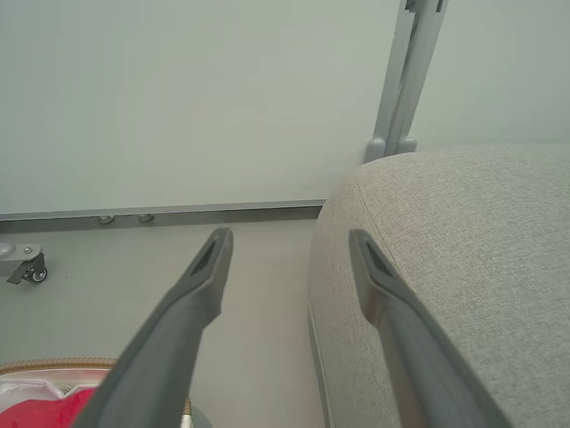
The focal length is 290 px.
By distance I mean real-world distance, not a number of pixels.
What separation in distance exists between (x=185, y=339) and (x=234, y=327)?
0.510 metres

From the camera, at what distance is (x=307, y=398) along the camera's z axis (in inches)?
17.83

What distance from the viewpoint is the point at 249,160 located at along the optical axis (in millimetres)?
633

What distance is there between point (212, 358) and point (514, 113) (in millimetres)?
778

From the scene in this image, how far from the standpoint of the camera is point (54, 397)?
352 mm

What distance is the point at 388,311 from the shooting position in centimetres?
7.6

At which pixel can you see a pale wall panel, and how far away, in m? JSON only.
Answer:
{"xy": [138, 89], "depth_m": 0.519}

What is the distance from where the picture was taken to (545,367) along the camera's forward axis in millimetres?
159

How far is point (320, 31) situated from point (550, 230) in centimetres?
44.3

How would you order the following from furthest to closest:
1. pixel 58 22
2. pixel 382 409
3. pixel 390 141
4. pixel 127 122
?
pixel 390 141 > pixel 127 122 > pixel 58 22 > pixel 382 409

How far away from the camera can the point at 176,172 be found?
63.5cm

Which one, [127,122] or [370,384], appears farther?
[127,122]

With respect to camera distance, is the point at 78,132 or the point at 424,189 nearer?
the point at 424,189

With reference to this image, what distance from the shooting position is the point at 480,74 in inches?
21.82

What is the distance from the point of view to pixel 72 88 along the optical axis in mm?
505

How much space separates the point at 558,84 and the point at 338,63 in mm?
463

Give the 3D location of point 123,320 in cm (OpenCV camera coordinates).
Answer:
(-31.0, 20.6, 54.9)

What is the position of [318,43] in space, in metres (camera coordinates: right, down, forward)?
(0.059, -0.297, 0.501)
